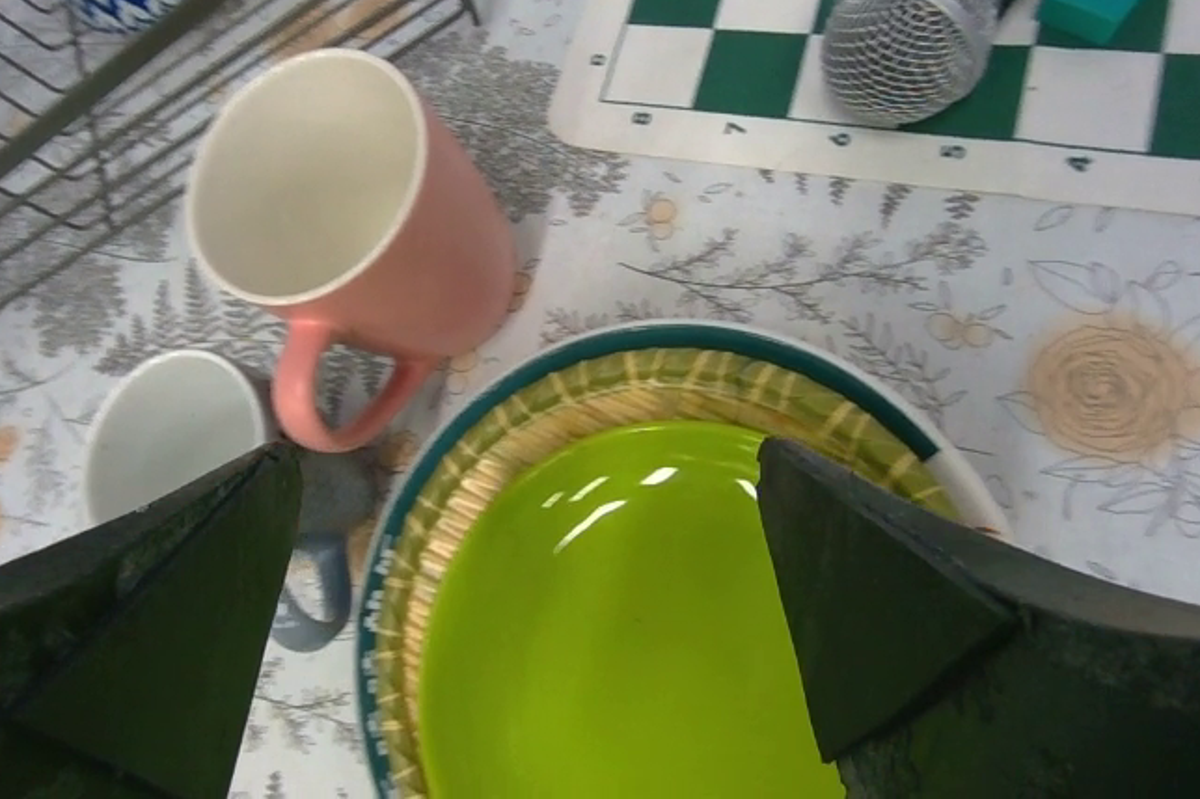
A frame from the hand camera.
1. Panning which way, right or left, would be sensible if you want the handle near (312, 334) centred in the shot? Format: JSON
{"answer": "left"}
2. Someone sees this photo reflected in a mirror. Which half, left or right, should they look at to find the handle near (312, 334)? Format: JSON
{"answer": "right"}
